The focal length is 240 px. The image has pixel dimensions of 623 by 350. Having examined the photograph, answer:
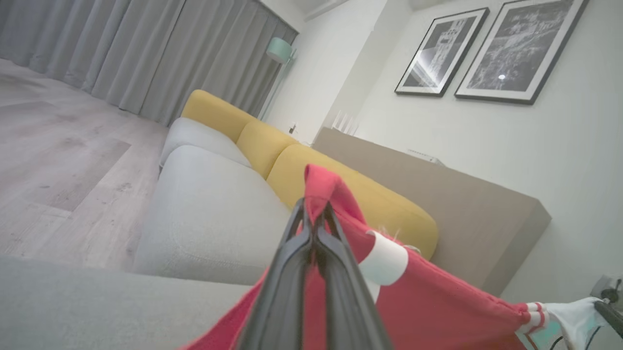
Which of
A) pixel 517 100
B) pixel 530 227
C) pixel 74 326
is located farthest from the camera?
pixel 517 100

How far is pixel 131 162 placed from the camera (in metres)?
1.614

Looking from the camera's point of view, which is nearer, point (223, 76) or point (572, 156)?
point (572, 156)

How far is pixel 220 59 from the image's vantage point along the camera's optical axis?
3.184m

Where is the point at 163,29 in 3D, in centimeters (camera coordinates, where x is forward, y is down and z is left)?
(279.0, -188.9, 178.7)

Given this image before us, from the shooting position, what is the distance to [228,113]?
2622 millimetres

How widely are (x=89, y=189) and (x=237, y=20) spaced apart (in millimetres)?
3004

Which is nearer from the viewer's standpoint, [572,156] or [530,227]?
[530,227]

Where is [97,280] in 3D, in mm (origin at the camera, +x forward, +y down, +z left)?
(326, 136, 305)

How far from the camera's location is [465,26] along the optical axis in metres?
1.500

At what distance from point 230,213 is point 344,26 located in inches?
93.15

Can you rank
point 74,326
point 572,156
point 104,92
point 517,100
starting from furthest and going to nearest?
point 104,92 > point 517,100 > point 572,156 > point 74,326

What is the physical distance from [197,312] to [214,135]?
2.007 m

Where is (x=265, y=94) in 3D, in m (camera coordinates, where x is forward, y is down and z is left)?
(3.616, -1.392, 0.689)

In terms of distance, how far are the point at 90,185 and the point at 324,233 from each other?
1522 mm

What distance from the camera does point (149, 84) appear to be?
291.9 centimetres

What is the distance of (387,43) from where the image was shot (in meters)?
2.007

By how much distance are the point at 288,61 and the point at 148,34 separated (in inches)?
66.45

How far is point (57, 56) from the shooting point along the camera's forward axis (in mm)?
2460

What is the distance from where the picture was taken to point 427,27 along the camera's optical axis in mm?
1820

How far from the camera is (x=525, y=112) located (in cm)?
109.3

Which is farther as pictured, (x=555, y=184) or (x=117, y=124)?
(x=117, y=124)

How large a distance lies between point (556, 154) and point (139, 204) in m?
1.933
